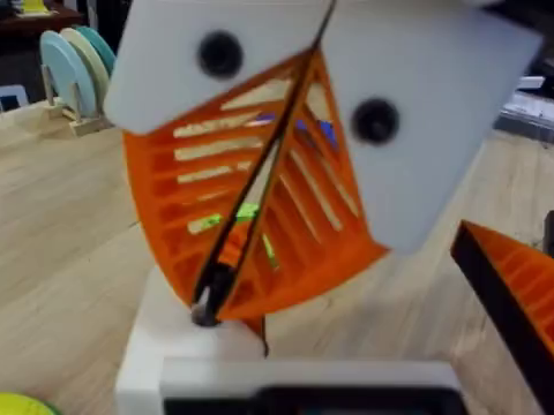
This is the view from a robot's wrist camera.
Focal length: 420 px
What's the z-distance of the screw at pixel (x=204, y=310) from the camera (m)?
0.161 metres or so.
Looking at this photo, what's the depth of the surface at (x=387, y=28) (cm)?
Approximately 10.6 centimetres.
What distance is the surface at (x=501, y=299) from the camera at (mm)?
Around 168 millimetres.
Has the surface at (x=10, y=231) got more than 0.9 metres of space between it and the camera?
Nope
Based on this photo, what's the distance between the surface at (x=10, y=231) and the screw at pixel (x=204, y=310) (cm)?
I'd say 33.1 centimetres.
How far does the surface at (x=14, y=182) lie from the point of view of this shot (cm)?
Depth: 46.0 centimetres.
